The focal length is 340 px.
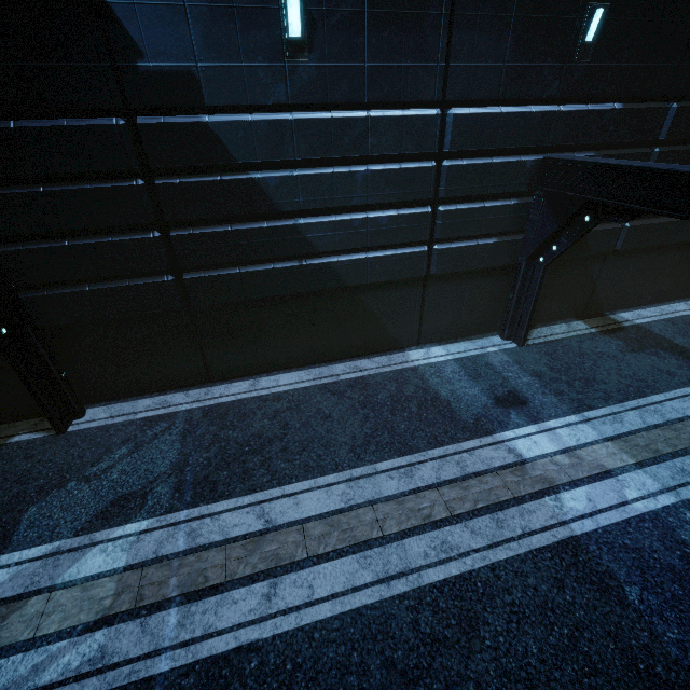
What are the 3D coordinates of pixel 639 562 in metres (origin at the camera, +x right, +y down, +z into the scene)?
(4.47, 3.30, 5.23)

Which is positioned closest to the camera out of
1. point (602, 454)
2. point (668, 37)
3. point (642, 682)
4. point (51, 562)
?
point (642, 682)

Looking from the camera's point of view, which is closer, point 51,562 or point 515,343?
point 51,562

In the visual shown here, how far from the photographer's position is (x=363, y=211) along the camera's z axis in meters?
7.82

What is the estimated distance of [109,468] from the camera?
6.98 meters

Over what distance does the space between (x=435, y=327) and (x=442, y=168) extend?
425 cm

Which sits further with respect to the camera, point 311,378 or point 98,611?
point 311,378

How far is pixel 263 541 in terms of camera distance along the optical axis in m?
5.64

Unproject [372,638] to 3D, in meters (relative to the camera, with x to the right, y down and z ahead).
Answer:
(0.36, 3.88, 4.55)

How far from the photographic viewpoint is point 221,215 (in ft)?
23.0

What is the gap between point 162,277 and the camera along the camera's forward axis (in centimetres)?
737

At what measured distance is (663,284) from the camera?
11828 millimetres

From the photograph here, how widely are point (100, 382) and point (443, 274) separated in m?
9.04

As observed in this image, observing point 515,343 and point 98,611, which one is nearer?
point 98,611

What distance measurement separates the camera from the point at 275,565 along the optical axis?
5.33 m

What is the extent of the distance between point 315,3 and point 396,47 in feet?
5.27

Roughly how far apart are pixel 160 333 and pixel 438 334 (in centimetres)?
752

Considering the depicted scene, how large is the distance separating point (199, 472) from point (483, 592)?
209 inches

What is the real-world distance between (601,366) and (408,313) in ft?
17.7

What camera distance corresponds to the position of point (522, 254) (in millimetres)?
9234

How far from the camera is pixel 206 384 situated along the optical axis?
30.1 feet

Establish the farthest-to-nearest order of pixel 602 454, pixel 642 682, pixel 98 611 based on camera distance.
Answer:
pixel 602 454
pixel 98 611
pixel 642 682

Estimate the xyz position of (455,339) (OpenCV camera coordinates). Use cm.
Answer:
(343, -18, 1072)
